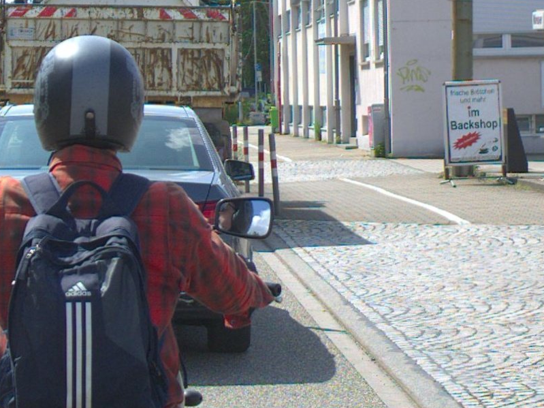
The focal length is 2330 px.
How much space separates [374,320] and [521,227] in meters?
8.72

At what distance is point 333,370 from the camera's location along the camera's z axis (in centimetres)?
1316

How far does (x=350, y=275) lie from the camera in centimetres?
1925

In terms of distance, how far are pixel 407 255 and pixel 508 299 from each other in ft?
15.1

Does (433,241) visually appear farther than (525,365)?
Yes

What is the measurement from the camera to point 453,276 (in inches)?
747

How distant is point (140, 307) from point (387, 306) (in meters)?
12.1

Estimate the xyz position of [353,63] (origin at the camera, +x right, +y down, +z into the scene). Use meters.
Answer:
(2.23, -3.80, 63.63)

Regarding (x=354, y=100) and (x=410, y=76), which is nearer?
(x=410, y=76)

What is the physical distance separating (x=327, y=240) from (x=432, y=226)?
1836mm

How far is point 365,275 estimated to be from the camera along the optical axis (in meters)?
19.2

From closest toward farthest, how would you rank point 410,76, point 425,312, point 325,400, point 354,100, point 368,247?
point 325,400
point 425,312
point 368,247
point 410,76
point 354,100

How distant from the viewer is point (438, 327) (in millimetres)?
14975

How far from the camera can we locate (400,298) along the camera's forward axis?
17.2 metres

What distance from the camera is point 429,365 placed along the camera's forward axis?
1298cm

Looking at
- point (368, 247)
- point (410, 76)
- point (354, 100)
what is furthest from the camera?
point (354, 100)

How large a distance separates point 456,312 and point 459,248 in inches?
238

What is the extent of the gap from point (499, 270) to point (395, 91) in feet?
111

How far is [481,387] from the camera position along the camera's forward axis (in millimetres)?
12126

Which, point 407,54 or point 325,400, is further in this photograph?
point 407,54

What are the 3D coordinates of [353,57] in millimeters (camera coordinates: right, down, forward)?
(2213, -3969, 63843)

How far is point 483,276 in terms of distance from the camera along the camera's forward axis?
61.1ft

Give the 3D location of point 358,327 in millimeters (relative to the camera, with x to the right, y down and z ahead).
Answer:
(577, 818, 15635)
